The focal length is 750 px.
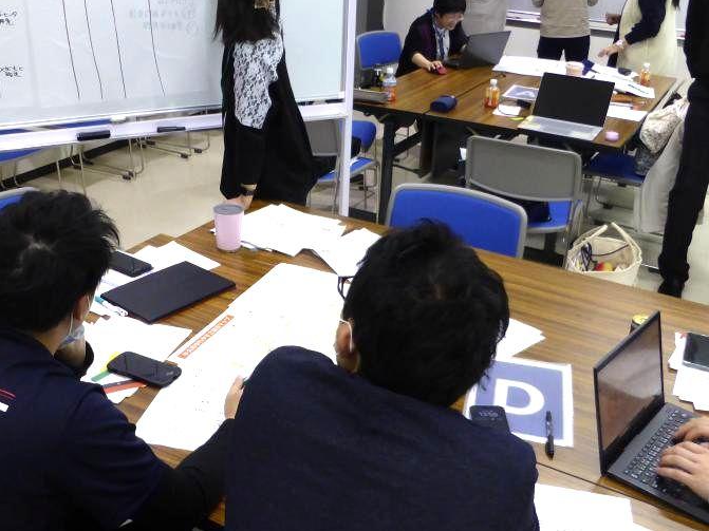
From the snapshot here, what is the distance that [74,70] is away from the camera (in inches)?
108

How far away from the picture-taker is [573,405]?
1.65 metres

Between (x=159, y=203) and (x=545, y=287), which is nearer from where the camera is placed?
(x=545, y=287)

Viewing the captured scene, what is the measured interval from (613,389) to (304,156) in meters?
1.57

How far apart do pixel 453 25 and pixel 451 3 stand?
23 centimetres

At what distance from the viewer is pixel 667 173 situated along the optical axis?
12.2 ft

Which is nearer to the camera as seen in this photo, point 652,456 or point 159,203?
point 652,456

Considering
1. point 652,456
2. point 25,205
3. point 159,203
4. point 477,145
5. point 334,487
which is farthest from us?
point 159,203

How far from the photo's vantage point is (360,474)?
3.16 ft

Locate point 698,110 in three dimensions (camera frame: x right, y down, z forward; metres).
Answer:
(1.57, -0.71, 3.50)

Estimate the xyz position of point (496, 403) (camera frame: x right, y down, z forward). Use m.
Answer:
(0.30, 0.29, 1.65)

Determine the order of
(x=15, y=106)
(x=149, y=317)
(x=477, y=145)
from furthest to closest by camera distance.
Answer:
(x=477, y=145) → (x=15, y=106) → (x=149, y=317)

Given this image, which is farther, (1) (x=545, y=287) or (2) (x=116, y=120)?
(2) (x=116, y=120)

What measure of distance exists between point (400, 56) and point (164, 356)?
3632mm

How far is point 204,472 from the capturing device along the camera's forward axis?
4.46 feet

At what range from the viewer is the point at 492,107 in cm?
392

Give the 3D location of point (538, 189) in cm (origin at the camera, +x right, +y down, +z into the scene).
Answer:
(81, -34, 337)

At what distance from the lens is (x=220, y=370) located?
1690 millimetres

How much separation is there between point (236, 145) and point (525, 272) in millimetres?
1089

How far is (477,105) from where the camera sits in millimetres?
3994

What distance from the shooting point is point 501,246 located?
96.8 inches

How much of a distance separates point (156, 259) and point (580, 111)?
2.40m

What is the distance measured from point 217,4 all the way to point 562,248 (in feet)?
7.61
